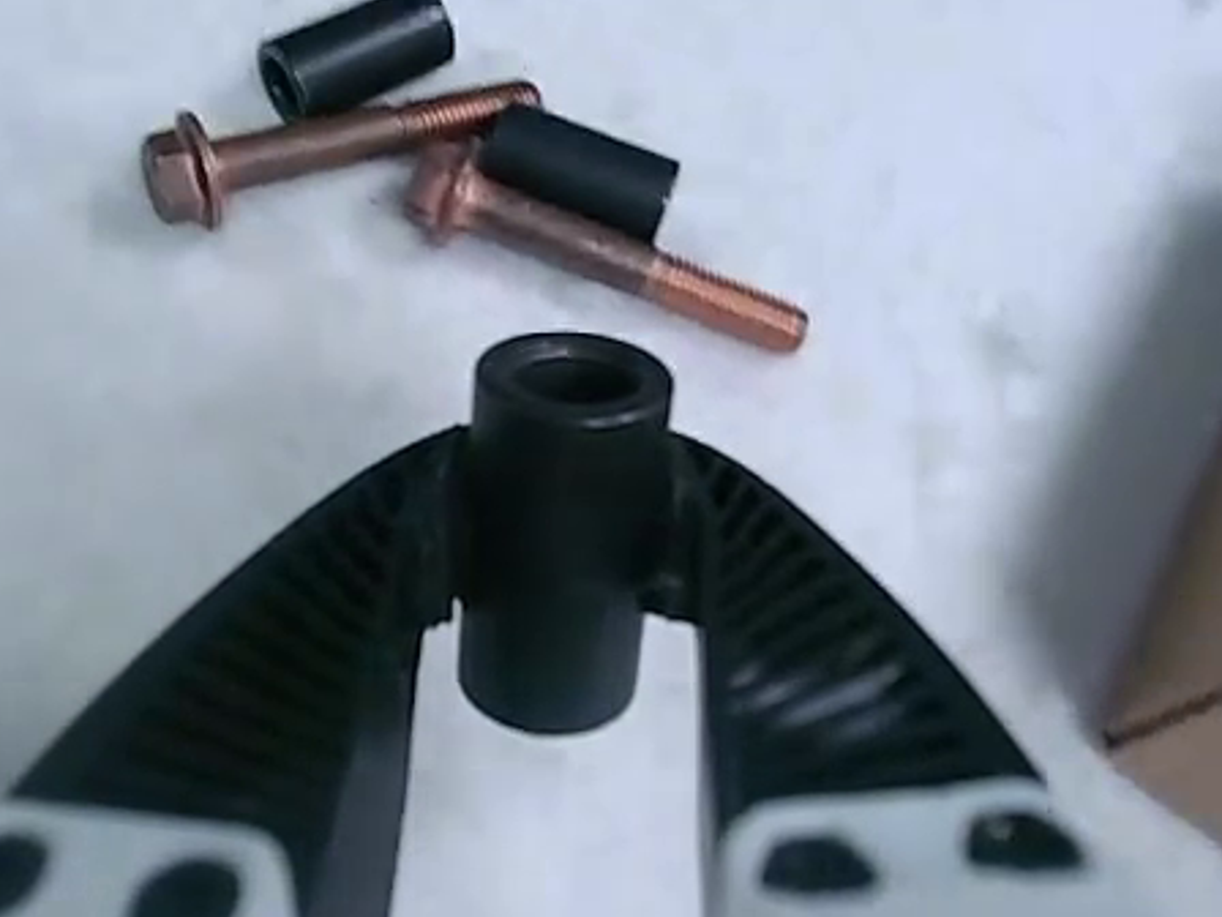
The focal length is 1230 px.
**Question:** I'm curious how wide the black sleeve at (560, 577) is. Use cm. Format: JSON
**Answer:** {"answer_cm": 2.0}

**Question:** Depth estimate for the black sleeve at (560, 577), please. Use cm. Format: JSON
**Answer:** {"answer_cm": 11.9}

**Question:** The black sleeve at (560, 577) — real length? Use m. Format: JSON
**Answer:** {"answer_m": 0.041}

